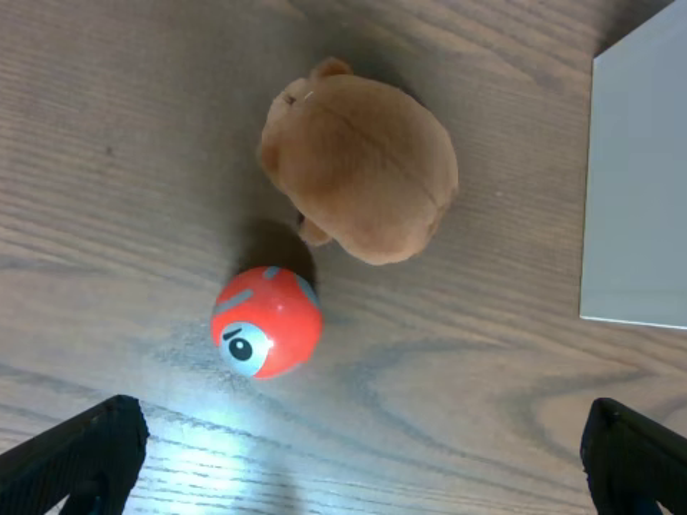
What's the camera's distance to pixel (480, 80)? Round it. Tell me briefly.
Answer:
From the lens, pixel (480, 80) is about 31 cm away.
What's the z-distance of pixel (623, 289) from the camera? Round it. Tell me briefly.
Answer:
The distance from the camera to pixel (623, 289) is 27 cm.
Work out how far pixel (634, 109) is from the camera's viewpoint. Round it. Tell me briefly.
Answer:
From the viewpoint of this photo, pixel (634, 109) is 28 cm away.
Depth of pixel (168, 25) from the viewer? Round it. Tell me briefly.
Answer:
In this image, the depth of pixel (168, 25) is roughly 28 cm.
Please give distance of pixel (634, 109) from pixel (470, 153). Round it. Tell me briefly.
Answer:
The distance from pixel (634, 109) to pixel (470, 153) is 10 cm.
